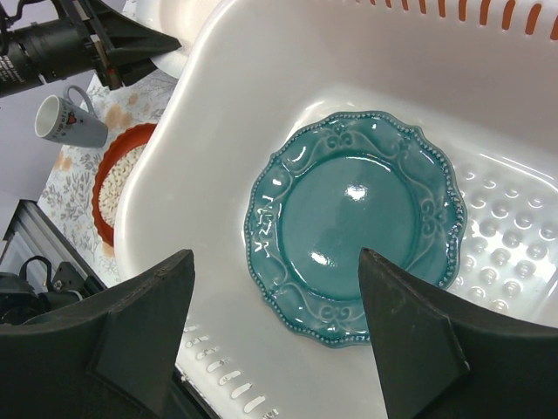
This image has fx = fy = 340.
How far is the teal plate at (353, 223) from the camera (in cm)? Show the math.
Real size ≈ 19.9 cm
Edge pixels: (259, 287), (446, 157)
Size in pixels = √((446 - 259)² + (287 - 157)²) = 228 px
Distance = focal length × real size / size in pixels = 340 × 19.9 / 228 = 29.7 cm
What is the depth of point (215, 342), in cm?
24.6
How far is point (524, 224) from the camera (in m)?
0.27
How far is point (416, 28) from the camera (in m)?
0.22
